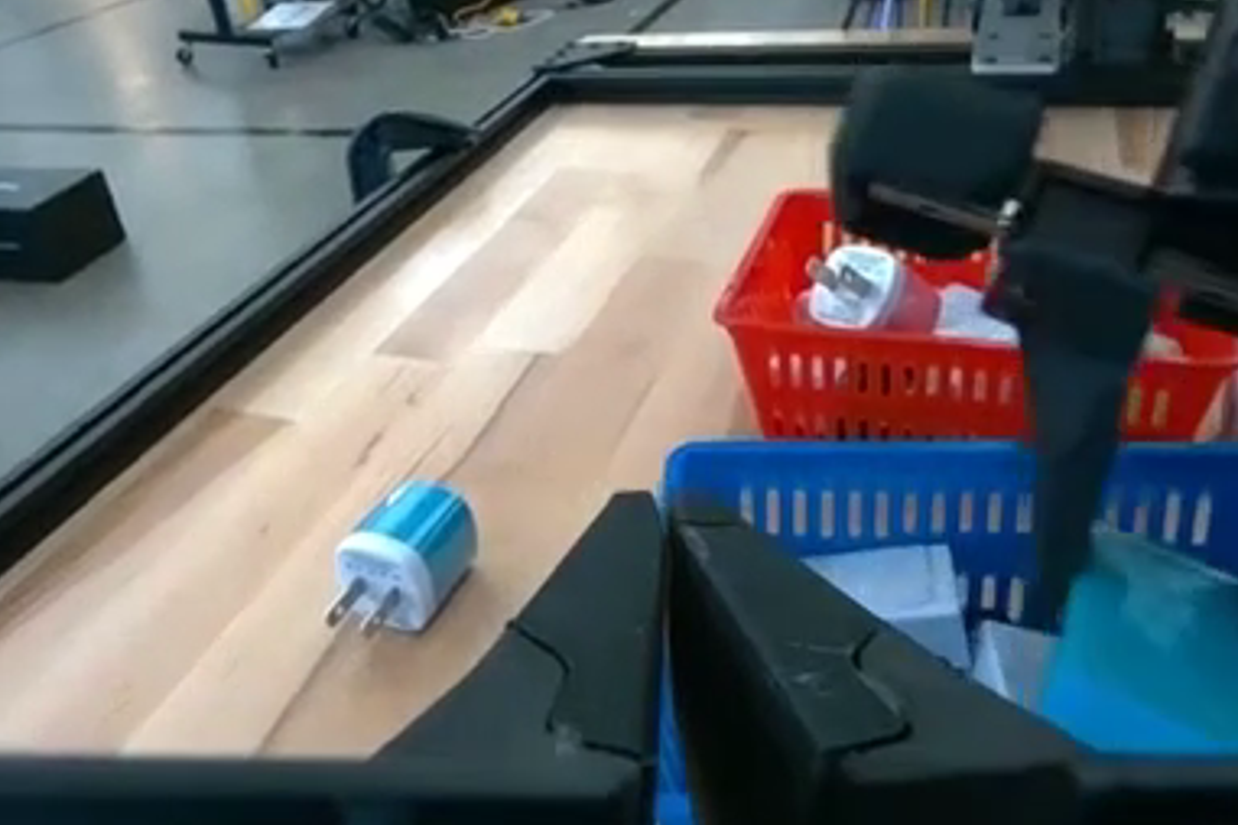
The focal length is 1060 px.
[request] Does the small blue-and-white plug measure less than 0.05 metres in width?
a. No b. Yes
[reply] b
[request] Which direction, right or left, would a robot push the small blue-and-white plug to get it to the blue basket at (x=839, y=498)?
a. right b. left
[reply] a
